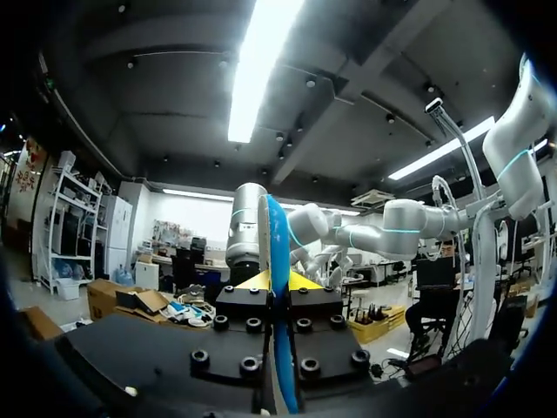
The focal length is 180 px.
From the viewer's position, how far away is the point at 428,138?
2880 mm

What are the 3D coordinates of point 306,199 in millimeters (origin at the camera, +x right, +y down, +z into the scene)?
(738, -125, 5098)

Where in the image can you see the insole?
(276, 235)

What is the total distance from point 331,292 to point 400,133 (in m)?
4.077

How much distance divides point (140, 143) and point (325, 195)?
5331 millimetres

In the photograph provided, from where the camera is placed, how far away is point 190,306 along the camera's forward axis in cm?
116.8

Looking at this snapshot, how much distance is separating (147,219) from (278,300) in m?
5.585

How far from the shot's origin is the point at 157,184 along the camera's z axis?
13.712 ft

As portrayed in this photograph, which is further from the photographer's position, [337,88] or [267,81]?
[337,88]

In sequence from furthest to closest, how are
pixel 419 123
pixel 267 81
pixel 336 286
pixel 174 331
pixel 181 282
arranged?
pixel 181 282 > pixel 419 123 > pixel 336 286 > pixel 267 81 > pixel 174 331

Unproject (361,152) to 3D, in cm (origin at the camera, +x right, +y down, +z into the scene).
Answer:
(188.3, -119.3, 385.7)

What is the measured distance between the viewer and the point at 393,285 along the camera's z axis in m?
4.712

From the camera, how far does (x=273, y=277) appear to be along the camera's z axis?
96mm

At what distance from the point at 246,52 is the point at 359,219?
592.3 centimetres

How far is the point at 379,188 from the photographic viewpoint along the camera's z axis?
4.935 metres

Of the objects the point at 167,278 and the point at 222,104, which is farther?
the point at 167,278

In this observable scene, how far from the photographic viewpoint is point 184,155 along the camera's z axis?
4112 mm

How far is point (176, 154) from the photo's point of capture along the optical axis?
407.2cm
